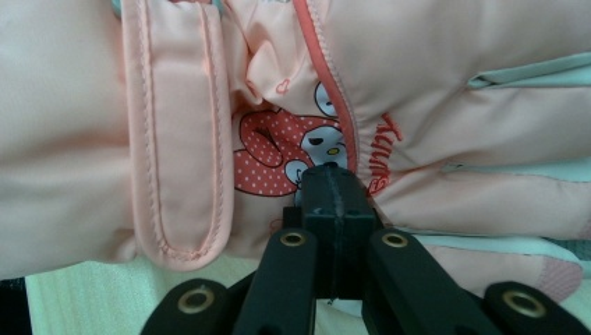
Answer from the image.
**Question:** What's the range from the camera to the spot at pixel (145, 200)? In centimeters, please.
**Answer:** Its depth is about 7.5 cm.

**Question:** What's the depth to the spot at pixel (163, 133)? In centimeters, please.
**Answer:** 7.4 cm.

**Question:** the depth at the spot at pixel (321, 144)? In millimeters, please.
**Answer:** Maybe 92 mm.

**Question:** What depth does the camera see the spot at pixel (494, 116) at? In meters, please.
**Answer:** Approximately 0.085 m.

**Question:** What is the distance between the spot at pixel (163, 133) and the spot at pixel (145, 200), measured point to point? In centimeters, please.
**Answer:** It's about 1.7 cm.

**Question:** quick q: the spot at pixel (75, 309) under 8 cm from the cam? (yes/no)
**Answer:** no

